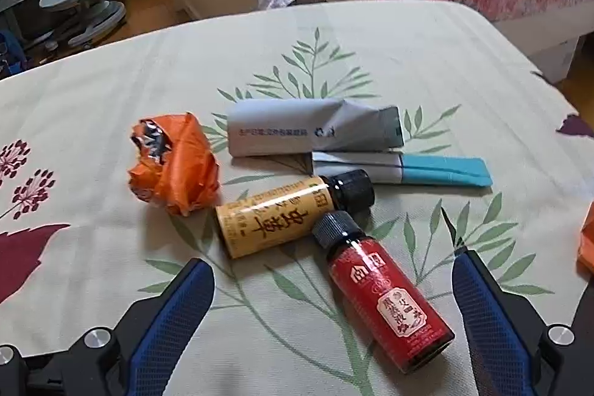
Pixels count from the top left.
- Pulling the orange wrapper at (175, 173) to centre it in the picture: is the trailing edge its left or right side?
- left
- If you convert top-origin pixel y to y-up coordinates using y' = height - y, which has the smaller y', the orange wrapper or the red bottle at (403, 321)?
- the red bottle
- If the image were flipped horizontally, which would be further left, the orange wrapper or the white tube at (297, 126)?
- the white tube
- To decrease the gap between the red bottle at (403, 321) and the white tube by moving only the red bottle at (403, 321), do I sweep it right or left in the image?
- left
